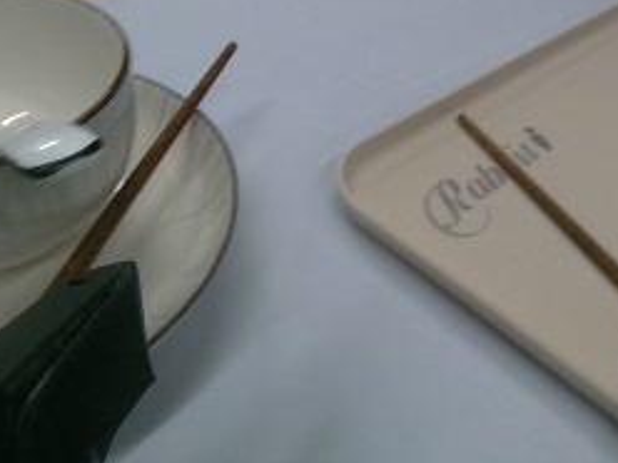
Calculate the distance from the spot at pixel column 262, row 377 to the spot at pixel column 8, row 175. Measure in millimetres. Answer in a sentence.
As the crow flies, the spot at pixel column 262, row 377 to the spot at pixel column 8, row 175 is 96 millimeters.

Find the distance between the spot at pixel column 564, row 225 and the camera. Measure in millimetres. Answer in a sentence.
Along the camera's viewing axis, the spot at pixel column 564, row 225 is 237 millimeters out.

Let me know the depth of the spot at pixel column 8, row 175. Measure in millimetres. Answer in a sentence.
The distance from the camera to the spot at pixel column 8, row 175 is 139 millimeters.

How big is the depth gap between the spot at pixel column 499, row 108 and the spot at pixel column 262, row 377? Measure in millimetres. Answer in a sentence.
Along the viewing axis, the spot at pixel column 499, row 108 lies beyond the spot at pixel column 262, row 377 by 121 millimeters.

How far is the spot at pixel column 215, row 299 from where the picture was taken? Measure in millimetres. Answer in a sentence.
Seen from the camera, the spot at pixel column 215, row 299 lies at a depth of 200 millimeters.

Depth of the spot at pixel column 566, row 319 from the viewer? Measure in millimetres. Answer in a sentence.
In this image, the depth of the spot at pixel column 566, row 319 is roughly 202 millimeters.

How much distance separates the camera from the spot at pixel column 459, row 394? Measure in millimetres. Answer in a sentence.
The spot at pixel column 459, row 394 lies at roughly 180 millimeters from the camera.

